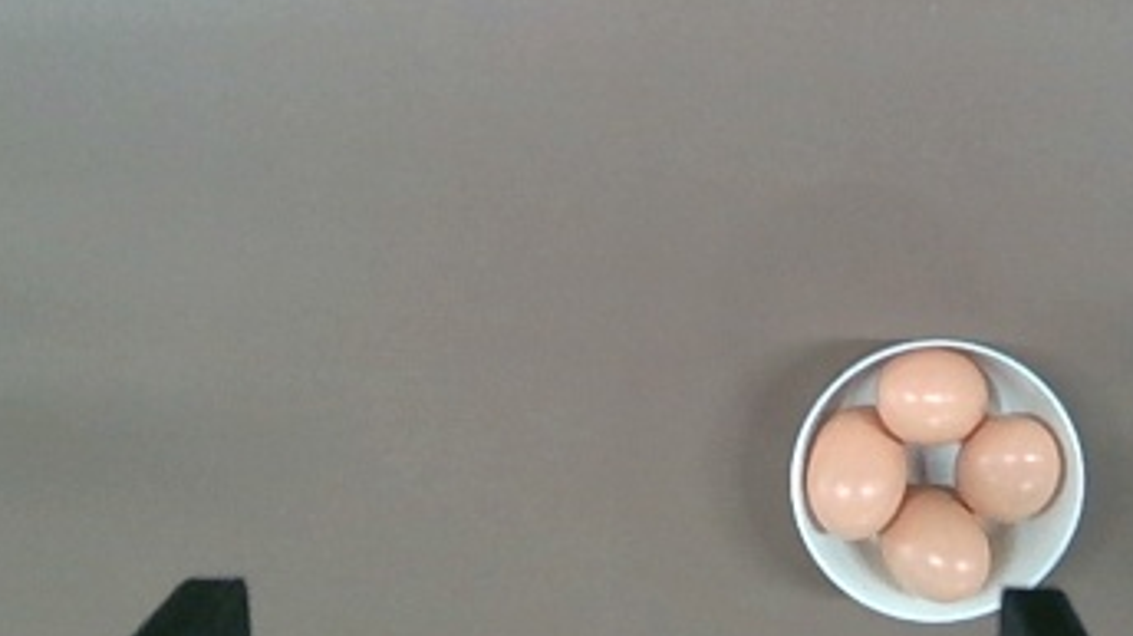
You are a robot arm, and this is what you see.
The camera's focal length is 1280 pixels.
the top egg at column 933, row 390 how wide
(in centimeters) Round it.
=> The real width of the top egg at column 933, row 390 is roughly 4 centimeters.
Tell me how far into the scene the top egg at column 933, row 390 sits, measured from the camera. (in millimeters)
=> The top egg at column 933, row 390 lies at roughly 511 millimeters from the camera.
